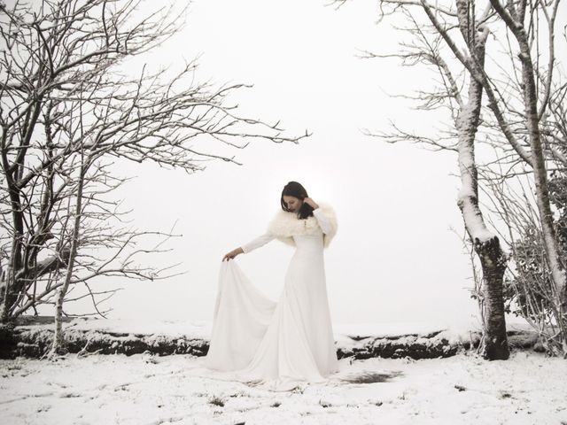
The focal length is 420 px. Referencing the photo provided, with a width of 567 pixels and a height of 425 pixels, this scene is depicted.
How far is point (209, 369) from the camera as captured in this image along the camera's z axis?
527 cm

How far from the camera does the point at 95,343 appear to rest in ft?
20.5

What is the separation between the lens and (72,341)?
20.5 feet

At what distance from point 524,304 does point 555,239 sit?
9.50 ft

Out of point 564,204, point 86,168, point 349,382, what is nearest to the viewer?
point 349,382

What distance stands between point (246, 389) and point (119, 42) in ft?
15.3

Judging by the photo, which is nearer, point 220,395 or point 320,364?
point 220,395

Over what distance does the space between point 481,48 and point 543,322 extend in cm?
364

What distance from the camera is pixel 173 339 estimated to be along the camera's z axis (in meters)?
6.13

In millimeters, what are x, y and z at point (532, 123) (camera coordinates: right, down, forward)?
(2502, -893, 4211)

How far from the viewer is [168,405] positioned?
373cm

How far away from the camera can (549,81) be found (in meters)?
4.06

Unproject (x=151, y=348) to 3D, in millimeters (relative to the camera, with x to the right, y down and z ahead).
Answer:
(-1934, 1986, 6129)

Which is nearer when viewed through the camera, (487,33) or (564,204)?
(487,33)

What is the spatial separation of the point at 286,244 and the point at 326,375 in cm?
166

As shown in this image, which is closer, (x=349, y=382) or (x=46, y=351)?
(x=349, y=382)

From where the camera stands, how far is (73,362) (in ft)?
18.5

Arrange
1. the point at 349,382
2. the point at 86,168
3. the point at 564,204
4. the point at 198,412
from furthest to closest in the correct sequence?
the point at 564,204, the point at 86,168, the point at 349,382, the point at 198,412

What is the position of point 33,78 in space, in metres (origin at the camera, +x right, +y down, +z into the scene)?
(-3.71, -1.99, 6.22)

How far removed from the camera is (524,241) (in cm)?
518

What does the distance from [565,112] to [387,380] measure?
4.49 meters

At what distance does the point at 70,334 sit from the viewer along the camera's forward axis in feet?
20.7

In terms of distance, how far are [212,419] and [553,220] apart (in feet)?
12.9
